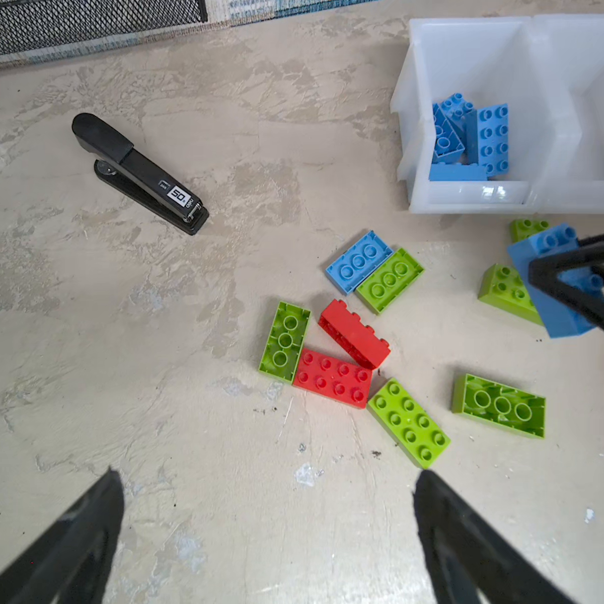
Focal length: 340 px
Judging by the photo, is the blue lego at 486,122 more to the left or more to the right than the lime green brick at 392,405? right
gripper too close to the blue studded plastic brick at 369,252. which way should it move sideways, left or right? left
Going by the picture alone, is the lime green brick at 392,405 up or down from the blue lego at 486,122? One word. down
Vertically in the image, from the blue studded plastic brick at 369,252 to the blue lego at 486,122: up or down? up
